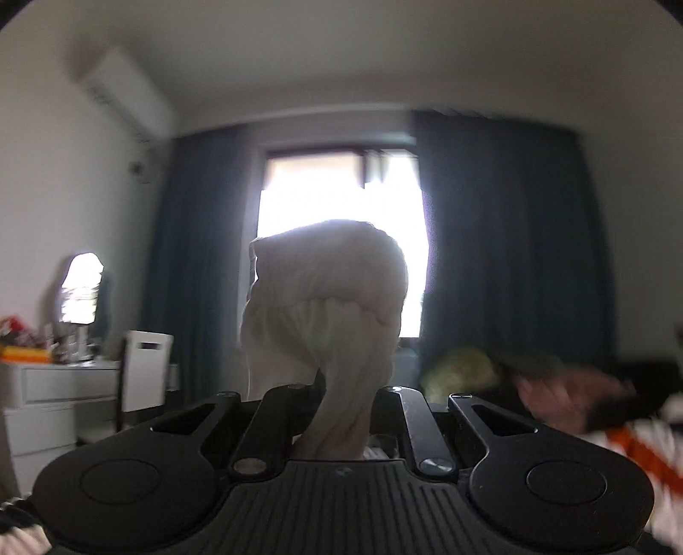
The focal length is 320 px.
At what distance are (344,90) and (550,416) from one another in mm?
2365

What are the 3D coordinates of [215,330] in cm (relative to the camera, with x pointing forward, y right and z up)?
(190.9, -84.8, -23.4)

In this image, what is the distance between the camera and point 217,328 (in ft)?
6.31

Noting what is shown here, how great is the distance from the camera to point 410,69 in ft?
5.80

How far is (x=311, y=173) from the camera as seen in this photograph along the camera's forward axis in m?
2.26

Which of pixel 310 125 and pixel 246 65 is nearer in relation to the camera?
pixel 246 65

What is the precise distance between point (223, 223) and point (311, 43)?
4.480 feet

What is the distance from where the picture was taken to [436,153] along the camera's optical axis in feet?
6.24

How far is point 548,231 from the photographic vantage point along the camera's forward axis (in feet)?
5.69

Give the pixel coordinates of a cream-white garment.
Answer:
(329,290)

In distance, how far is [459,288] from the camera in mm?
1739

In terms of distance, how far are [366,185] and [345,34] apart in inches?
43.14

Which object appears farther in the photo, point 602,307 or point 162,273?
point 162,273

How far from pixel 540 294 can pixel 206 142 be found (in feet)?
8.60

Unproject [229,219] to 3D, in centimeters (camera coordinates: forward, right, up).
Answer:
(204.3, -81.3, 51.0)

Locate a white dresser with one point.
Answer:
(56, 389)

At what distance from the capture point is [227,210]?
2039 mm

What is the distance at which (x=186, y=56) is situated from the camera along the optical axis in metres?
1.57

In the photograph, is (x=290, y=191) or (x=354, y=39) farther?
(x=290, y=191)
